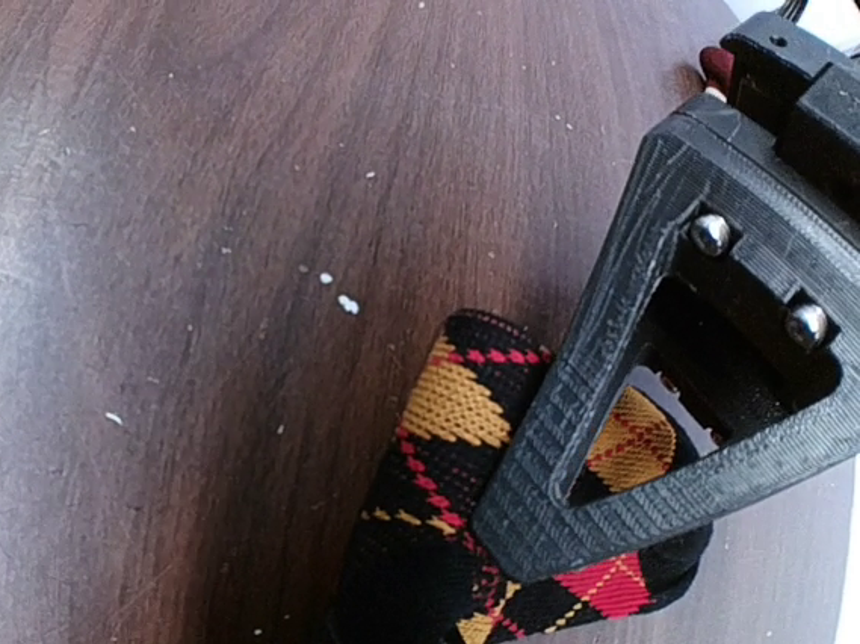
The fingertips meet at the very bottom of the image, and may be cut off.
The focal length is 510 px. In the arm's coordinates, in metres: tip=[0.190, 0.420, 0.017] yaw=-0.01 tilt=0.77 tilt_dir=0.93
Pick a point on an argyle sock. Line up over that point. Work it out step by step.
Argyle sock: pixel (422, 578)
Spot straight below the gripper: (392, 634)
Offset right in the image ≈ -0.002 m
Offset up in the image ≈ 0.015 m
Image right, in the arm's axes = (cos(yaw), sin(yaw)) = (cos(-0.01), sin(-0.01)) = (1.000, -0.010)
Image up, in the arm's axes = (-sin(yaw), cos(yaw)) = (0.010, 1.000)
Move = offset right × image right + offset up × image up = -0.002 × (1.000, -0.010) + 0.015 × (0.010, 1.000) = (-0.002, 0.015) m
Goal = tip + move = (0.190, 0.420) + (-0.002, 0.015) = (0.188, 0.435) m
Length of the move = √((-0.002)² + 0.015²) = 0.015 m
Lined up before moving (within 0.02 m)? 0.015 < 0.02, so yes
